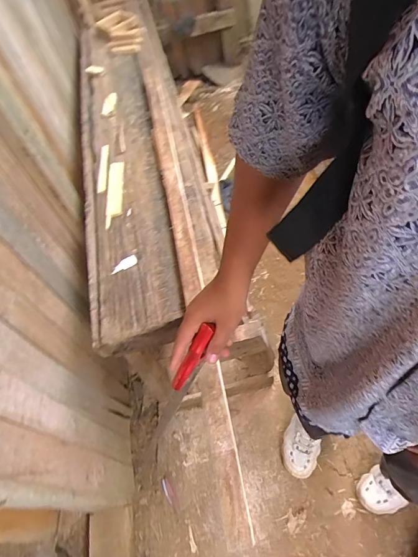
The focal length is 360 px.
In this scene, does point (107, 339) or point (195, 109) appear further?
point (195, 109)

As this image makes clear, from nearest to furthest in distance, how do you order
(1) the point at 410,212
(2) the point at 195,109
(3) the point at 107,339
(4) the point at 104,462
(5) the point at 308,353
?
(1) the point at 410,212 < (5) the point at 308,353 < (3) the point at 107,339 < (4) the point at 104,462 < (2) the point at 195,109

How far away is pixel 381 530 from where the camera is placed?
3.340ft

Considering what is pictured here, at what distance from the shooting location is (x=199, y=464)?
119.3 cm

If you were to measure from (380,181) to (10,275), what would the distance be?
2.540 feet

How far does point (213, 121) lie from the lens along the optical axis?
2.254 m

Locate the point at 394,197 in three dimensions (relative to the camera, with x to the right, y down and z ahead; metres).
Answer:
(0.101, -0.044, 0.195)

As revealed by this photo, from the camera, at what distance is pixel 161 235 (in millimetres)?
890

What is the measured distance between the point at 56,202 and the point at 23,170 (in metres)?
0.150

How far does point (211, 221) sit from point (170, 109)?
57.6 centimetres

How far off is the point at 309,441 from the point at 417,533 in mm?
359

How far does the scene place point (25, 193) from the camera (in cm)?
92.5

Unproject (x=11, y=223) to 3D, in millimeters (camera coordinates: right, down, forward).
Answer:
(-459, -128, 827)

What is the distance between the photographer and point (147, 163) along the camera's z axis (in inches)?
42.34

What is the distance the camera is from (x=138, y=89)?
1.464 meters

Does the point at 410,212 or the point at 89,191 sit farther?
the point at 89,191

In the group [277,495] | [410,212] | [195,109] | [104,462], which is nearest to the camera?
[410,212]

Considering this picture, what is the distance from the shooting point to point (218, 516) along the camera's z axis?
44.20 inches

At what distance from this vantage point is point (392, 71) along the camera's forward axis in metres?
0.155

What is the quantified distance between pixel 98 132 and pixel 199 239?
634 millimetres

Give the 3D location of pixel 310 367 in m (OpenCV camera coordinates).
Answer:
(0.155, 0.137, 0.545)

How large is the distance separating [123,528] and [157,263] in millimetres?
869
